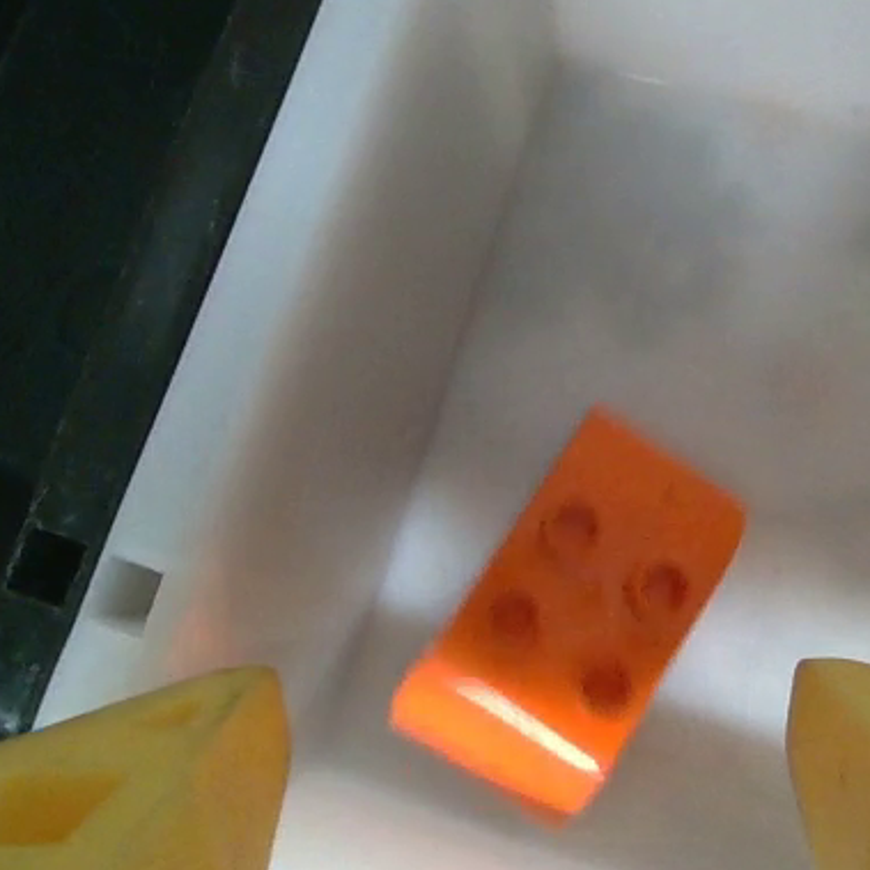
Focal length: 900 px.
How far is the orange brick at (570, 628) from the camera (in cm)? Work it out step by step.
Physical span ~ 5.6 cm
Opposite edges: (475, 772), (680, 465)
Apparent span = sqrt((680 - 475)**2 + (772 - 465)**2) = 369 px
Distance = focal length * physical span / apparent span = 900 * 5.6 / 369 = 13.7 cm
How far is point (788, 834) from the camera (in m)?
0.148
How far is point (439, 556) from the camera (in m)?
0.164
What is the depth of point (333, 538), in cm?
12.8
